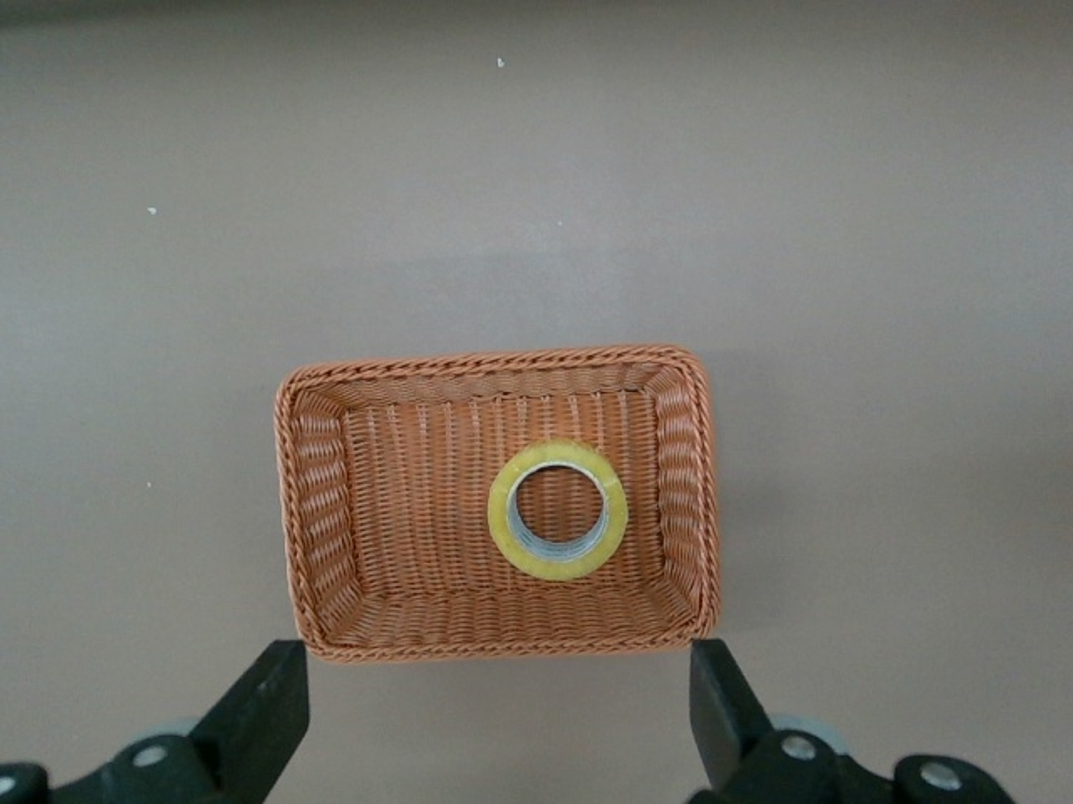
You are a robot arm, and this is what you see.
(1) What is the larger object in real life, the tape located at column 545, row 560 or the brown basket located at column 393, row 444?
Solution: the brown basket
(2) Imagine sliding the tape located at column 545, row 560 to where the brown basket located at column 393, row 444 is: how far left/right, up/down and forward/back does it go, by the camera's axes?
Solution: left 13.3 cm, then up 8.9 cm, then forward 4.9 cm
